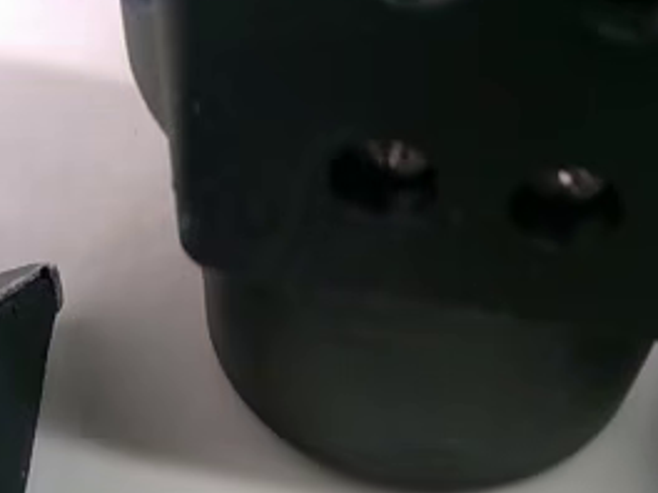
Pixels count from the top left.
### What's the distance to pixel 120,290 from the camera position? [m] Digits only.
0.105

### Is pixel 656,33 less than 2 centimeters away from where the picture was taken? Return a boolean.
False

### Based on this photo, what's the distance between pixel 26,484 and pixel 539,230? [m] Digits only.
0.055

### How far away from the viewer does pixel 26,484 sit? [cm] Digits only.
8.9

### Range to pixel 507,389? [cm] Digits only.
8.3

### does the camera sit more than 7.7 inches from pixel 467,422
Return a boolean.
False

